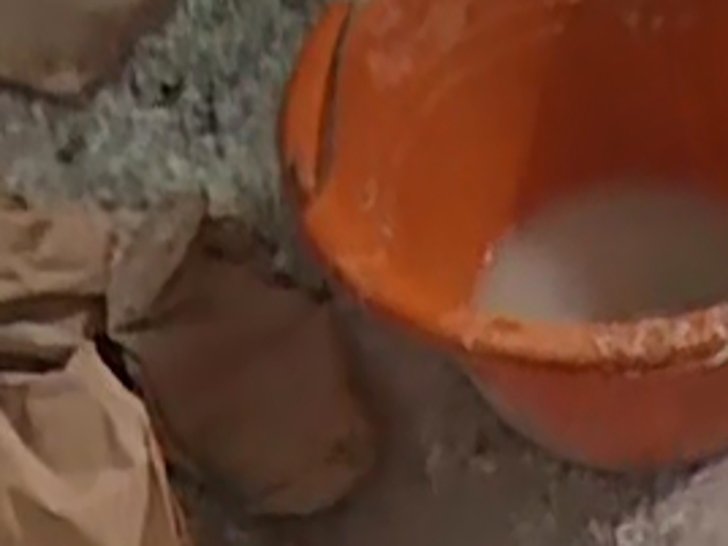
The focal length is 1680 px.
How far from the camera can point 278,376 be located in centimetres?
75.7

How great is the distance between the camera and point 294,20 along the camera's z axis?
3.019 feet

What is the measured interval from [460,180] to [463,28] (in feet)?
0.225

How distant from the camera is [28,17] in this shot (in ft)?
3.152

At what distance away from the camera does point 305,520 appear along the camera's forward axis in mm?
730

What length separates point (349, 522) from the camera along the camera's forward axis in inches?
28.99

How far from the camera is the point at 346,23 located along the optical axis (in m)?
0.705

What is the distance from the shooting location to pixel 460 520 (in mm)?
733

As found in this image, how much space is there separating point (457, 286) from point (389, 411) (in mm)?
65

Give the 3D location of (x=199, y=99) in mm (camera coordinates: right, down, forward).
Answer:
(-84, -90, 915)

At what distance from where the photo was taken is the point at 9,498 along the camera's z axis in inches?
24.58

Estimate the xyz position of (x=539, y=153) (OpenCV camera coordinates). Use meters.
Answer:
(0.079, -0.054, 0.766)

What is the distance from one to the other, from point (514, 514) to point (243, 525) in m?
0.116

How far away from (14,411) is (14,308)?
0.093m

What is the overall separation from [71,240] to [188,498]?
5.14 inches

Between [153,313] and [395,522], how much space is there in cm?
13.9

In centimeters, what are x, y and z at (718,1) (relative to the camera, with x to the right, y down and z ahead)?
(15.9, -12.3, 75.6)

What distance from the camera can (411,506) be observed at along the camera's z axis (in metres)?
0.741
